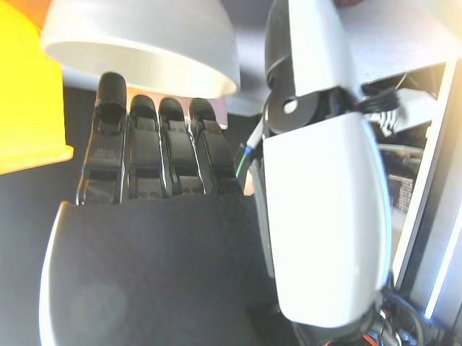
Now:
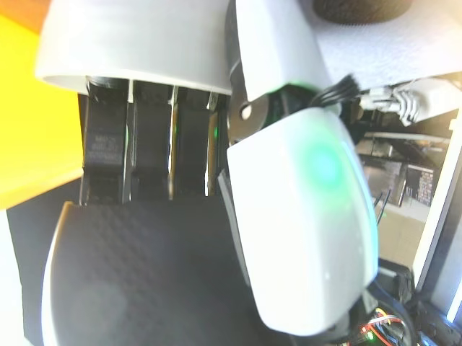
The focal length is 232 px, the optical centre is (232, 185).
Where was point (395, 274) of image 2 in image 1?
hidden
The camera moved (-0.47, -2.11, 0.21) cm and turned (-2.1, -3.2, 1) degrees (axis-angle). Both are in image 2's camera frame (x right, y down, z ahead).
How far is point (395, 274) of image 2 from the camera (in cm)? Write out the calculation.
Same point in image 1: hidden, so can't triangulate
Depth ≈ 51.9 cm
